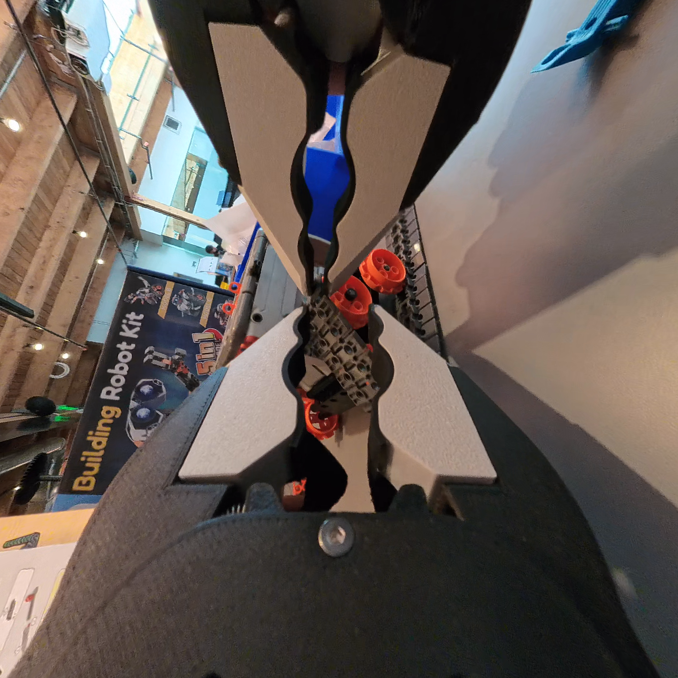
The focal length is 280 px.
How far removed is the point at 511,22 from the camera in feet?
0.223

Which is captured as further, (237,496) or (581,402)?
(581,402)

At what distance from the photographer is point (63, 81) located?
141.06 inches

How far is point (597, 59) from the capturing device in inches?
5.27

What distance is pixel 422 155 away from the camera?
9.1 centimetres

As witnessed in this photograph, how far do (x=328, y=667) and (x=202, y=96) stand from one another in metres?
0.128

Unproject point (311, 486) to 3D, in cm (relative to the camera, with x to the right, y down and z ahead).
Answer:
(-2.6, 13.8, 26.7)

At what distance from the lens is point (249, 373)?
0.298ft

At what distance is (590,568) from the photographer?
4.9 centimetres

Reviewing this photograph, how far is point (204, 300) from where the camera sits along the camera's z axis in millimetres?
370

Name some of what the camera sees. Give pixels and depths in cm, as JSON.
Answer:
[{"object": "loose grey track strip", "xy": [339, 348], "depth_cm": 15.5}, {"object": "pale table", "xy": [550, 367], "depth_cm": 12.2}, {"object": "blue bin", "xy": [326, 176], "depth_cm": 31.0}, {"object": "grey brick-built tracked robot model", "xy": [273, 282], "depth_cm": 17.8}]

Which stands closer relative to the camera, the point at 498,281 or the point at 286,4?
the point at 286,4

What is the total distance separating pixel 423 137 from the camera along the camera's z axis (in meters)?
0.088

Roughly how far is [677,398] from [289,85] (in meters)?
0.149

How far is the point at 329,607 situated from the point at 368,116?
0.114 meters

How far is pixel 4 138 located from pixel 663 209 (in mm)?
5425

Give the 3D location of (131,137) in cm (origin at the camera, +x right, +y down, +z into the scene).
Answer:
(-363.7, -353.8, 498.7)

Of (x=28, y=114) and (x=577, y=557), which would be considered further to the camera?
(x=28, y=114)
